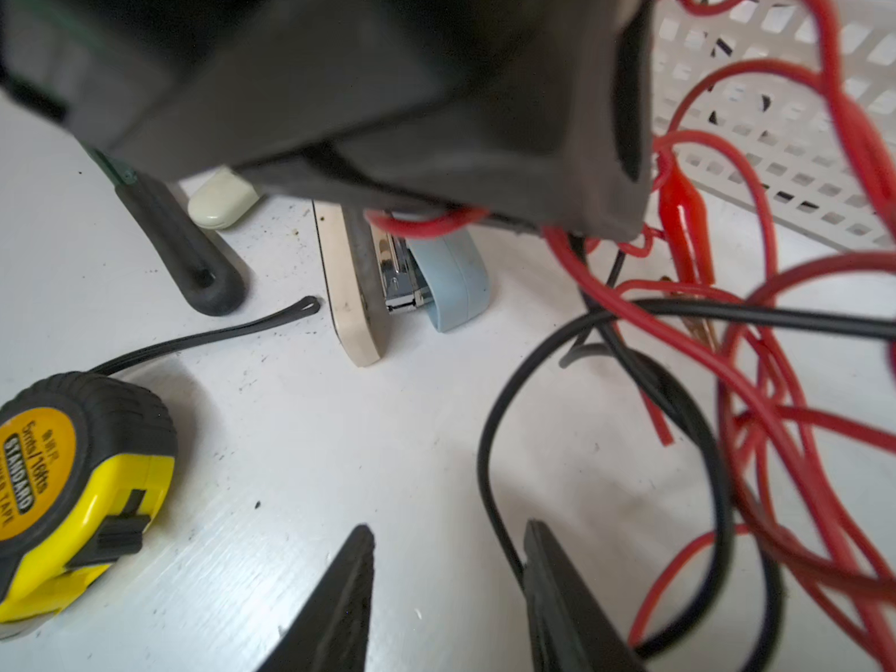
Prompt: Someone says the yellow tape measure located at column 52, row 503 is farther from the camera than the black tool handle located at column 184, row 248. Are they right?
Response: no

Prompt: Scanning this photo from bottom to top, which of the black tool handle located at column 184, row 248 or the yellow tape measure located at column 52, row 503 do you reach last?
Response: the black tool handle

Prompt: If someone blew on the yellow tape measure located at column 52, row 503 from the side facing away from the middle of the photo, which way would it drift in the image, right or left?
Response: right

Prompt: Starting above the black tool handle located at column 184, row 248, does the gripper need to move left in the image to reach the stapler located at column 396, row 271?
Response: no

Prompt: If a robot mixed up left and right and fetched what it thought was the right one of the stapler located at column 396, row 271 and the black tool handle located at column 184, row 248 in this image, which would it bring, the black tool handle located at column 184, row 248 or the stapler located at column 396, row 271?
Response: the black tool handle

